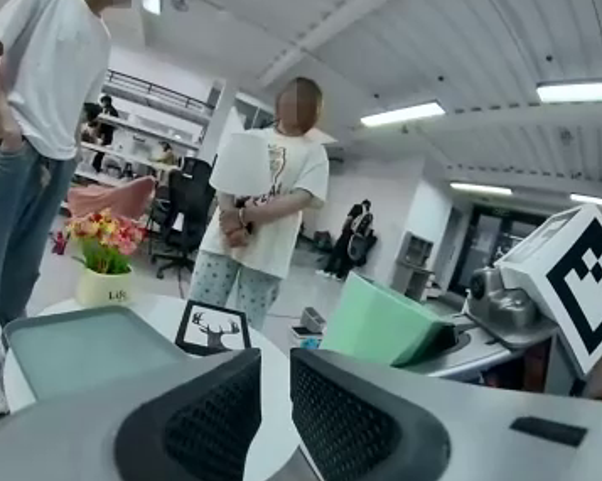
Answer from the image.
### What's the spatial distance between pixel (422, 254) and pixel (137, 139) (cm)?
About 533.6 centimetres.

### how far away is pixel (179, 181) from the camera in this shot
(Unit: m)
2.007 metres.

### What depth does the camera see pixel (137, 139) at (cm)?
273.4 centimetres from the camera.

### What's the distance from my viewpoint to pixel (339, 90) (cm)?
Maybe 332.3 centimetres.

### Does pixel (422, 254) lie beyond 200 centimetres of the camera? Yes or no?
Yes

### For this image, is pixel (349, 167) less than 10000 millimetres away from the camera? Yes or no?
Yes

